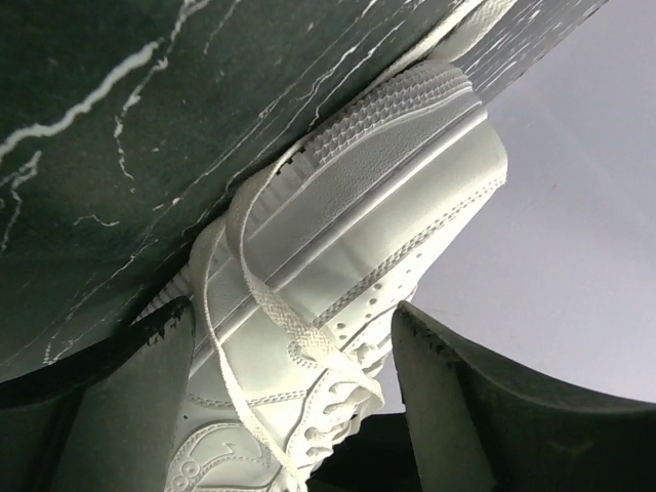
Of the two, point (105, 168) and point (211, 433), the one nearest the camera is point (105, 168).
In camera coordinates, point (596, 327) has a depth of 686 mm.
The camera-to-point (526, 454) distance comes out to 63 mm.
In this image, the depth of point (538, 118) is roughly 660 mm.
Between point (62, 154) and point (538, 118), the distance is 713 mm.
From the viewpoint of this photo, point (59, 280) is 90 mm away.
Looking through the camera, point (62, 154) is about 57 mm away.
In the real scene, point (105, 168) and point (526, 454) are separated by 75 mm, point to point.
